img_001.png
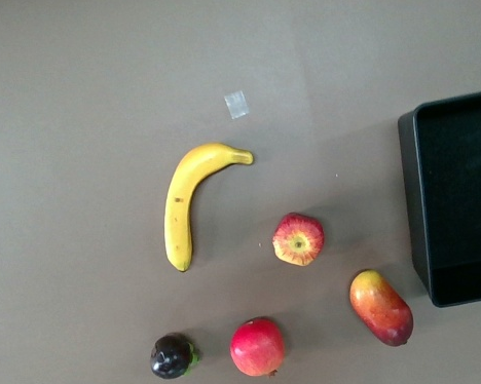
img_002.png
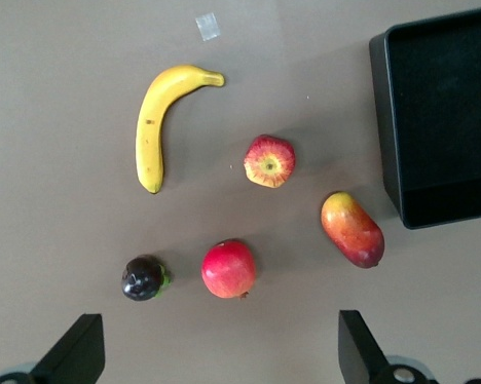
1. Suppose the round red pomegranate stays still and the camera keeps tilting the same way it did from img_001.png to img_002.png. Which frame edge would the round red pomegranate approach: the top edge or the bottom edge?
the top edge
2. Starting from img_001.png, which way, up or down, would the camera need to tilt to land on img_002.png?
down
